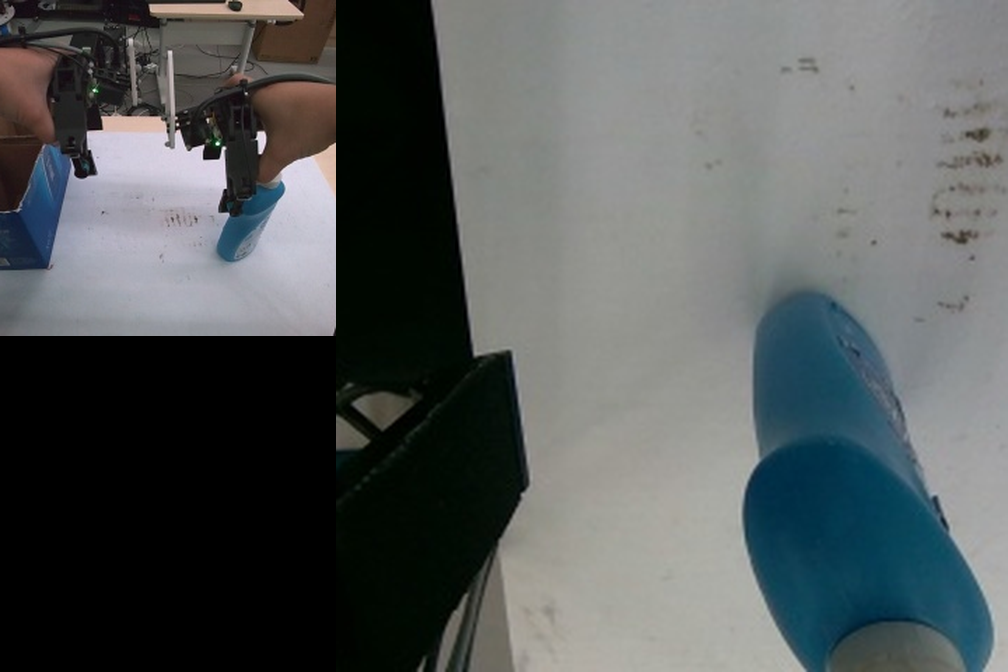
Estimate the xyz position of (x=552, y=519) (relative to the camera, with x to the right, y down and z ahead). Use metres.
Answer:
(-0.067, 0.105, 0.358)

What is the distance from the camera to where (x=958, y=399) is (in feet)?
0.98

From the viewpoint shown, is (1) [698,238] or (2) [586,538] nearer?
(1) [698,238]

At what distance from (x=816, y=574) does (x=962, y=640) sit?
35 millimetres

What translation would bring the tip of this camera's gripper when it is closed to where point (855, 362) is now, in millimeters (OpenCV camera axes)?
(49, 2, 117)

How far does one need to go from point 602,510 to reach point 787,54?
0.26 metres

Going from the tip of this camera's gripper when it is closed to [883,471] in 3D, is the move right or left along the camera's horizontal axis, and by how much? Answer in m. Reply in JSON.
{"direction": "right", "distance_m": 0.032}

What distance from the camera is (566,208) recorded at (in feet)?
0.97

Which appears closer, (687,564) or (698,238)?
(698,238)

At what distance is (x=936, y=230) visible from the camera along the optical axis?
0.892ft

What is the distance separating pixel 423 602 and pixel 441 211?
34.6 cm

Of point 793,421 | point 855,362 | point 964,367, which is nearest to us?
point 793,421

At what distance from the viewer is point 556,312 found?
315mm

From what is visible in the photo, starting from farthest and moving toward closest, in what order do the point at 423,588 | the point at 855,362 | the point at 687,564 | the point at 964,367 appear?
the point at 687,564, the point at 964,367, the point at 855,362, the point at 423,588

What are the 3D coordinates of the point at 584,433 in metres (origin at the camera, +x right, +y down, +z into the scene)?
(-0.047, 0.052, 0.336)

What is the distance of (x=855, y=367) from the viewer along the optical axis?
0.22 meters

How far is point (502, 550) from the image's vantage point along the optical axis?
371 millimetres

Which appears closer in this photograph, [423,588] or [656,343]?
[423,588]

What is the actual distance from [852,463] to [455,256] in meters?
0.32

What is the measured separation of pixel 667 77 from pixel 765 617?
0.30 m

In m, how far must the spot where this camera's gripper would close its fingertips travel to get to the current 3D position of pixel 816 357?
0.11

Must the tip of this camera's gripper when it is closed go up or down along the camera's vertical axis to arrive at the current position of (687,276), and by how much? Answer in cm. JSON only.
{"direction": "up", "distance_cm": 3.8}

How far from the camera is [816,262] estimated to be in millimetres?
286

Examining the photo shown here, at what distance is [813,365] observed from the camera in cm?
21.2

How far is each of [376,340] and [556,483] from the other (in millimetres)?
170

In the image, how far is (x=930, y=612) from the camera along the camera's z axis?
0.432 feet

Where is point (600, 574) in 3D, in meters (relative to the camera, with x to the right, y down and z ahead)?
(-0.042, 0.143, 0.368)
